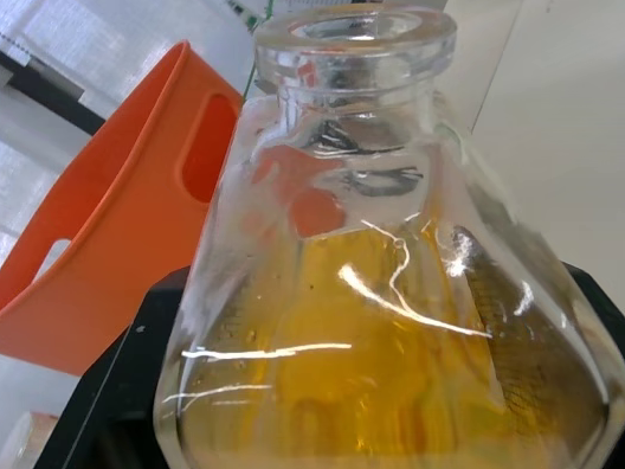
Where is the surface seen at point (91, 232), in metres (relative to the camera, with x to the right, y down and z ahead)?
(-0.096, -0.001, 0.201)

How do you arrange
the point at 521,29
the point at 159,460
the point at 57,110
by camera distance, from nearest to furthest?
the point at 159,460, the point at 521,29, the point at 57,110

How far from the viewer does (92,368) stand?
0.067m

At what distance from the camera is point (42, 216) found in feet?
1.283

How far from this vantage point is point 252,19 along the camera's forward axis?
273 millimetres

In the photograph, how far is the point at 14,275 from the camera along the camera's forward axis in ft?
1.194

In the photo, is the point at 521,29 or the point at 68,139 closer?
the point at 521,29

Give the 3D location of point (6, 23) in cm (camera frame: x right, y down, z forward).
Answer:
(-38.0, -26.2, 56.3)

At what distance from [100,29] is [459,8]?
19.53 inches

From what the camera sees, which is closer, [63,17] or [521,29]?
[521,29]

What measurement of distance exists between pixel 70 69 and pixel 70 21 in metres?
0.065

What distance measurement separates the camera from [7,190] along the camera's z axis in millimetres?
562

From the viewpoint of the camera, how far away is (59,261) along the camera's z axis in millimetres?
202

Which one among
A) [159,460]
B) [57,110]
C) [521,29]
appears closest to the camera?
[159,460]

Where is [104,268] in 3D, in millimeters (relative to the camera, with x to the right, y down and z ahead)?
(-95, 15, 212)

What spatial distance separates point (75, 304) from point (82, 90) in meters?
0.487

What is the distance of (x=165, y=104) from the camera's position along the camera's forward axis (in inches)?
9.07

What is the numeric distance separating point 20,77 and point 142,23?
189 millimetres

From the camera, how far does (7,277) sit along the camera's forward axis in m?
0.360

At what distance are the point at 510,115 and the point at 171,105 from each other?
0.621 ft

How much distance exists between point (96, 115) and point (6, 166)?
0.407 feet

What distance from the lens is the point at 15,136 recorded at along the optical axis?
1.859 ft
